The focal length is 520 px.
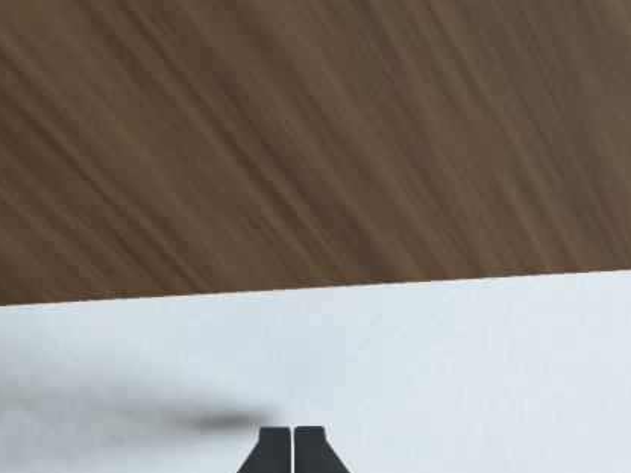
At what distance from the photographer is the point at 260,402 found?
14.5 cm

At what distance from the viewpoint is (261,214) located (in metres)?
0.124

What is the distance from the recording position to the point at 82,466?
150 mm

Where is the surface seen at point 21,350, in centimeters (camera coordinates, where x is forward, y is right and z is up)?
(13.3, -7.9, -3.1)

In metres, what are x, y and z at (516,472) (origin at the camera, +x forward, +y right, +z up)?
(0.163, 0.063, -0.074)

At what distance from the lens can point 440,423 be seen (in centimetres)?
15.3

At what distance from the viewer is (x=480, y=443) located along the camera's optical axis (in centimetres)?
15.7

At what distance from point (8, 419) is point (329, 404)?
9.3cm

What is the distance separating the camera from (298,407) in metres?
0.147

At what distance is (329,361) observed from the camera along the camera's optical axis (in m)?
0.142

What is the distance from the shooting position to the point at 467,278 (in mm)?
135

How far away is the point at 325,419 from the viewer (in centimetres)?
14.9

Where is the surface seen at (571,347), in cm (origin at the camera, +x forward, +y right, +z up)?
(14.6, 7.0, -3.1)
